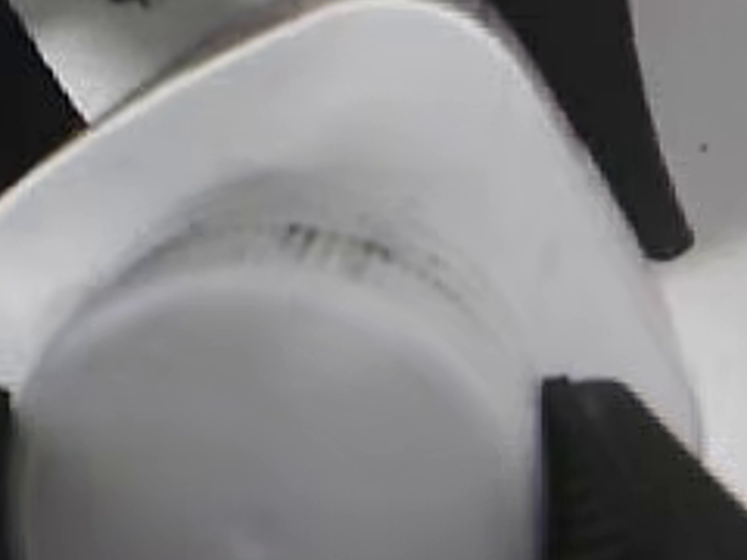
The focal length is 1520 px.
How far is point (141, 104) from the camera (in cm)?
12.6
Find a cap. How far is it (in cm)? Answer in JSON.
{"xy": [269, 536], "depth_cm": 9.8}
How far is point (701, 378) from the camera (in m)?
0.221
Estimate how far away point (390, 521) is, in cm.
9.6
